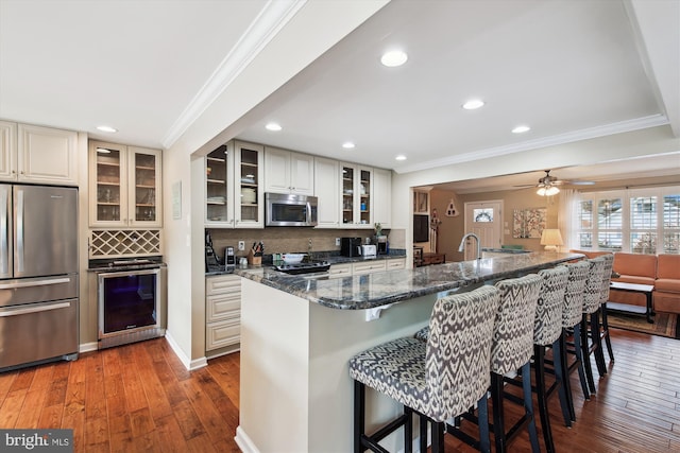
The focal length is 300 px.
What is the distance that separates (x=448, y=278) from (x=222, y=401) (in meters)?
1.98

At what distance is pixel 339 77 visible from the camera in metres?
1.98

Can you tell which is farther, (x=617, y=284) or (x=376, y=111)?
(x=617, y=284)

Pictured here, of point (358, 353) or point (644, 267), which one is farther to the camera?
point (644, 267)

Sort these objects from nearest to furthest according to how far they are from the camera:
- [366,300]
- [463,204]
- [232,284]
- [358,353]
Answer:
1. [366,300]
2. [358,353]
3. [232,284]
4. [463,204]

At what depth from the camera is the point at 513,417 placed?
7.04 feet

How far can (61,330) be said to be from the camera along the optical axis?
2.97 m

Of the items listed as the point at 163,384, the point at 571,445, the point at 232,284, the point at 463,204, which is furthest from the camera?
the point at 463,204

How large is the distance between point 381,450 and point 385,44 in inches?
79.0

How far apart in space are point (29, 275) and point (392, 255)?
440 centimetres

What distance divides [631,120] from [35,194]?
5.62m

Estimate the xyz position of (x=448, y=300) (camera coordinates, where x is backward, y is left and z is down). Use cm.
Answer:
(-110, -40, 27)

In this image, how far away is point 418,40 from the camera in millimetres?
1577

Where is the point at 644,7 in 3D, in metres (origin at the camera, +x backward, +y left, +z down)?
(-1.15, -1.17, -0.84)

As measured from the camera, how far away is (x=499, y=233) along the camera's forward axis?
24.2ft

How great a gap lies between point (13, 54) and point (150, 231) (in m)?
2.34

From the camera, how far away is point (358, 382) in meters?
1.42

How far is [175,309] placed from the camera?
3.32 metres

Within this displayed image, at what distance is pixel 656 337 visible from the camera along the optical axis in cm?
366

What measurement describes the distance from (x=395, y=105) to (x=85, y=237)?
351cm

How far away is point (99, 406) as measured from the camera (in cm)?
224

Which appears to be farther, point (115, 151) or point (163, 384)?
point (115, 151)

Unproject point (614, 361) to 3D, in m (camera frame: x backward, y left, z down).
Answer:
(-3.02, -2.77, 1.36)
